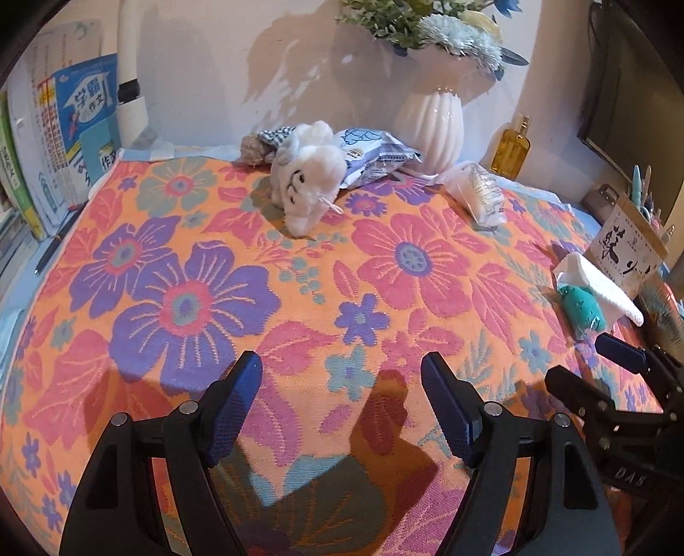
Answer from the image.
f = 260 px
i need the depth for the point at x=278, y=295
Measure in centimeters. Leave out the unit.
15.7
In terms of distance to the camera, which is greater: the point at x=528, y=184 or the point at x=292, y=479?
point at x=528, y=184
How far apart, point to point, are the point at x=278, y=295 and the point at x=391, y=315? Measure in centimeters. Leave out the unit.
7.0
Of the point at x=443, y=382 and the point at x=391, y=315, which has the smaller depth?
point at x=443, y=382
Given the point at x=440, y=143 and the point at x=264, y=291, return the one farther from the camera.
point at x=440, y=143
